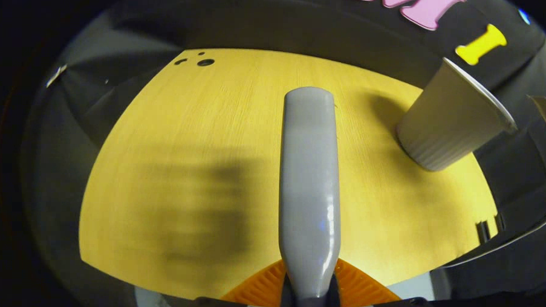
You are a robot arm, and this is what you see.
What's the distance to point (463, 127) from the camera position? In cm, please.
22.6

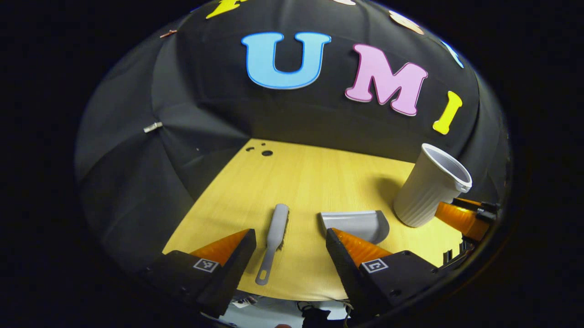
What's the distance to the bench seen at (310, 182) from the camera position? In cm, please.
53.2

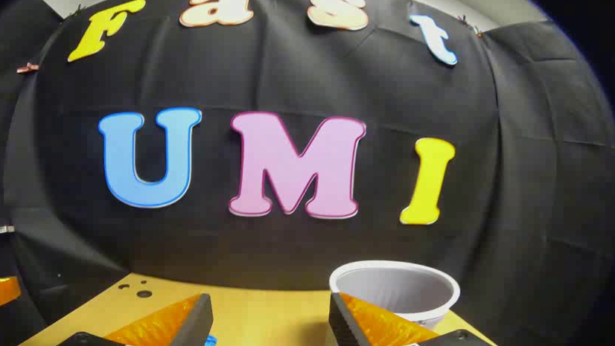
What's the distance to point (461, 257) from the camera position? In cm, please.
75.7

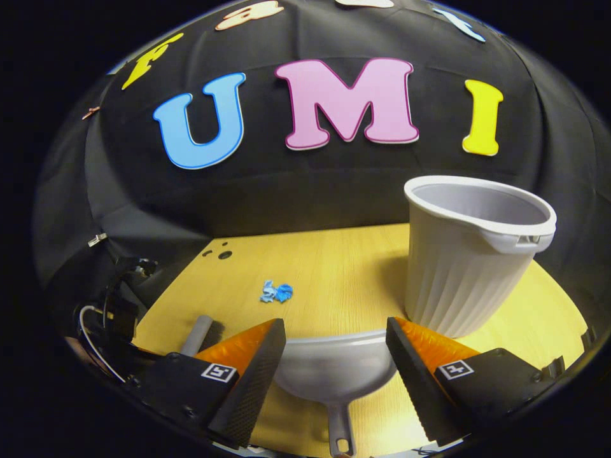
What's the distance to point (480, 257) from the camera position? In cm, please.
13.9

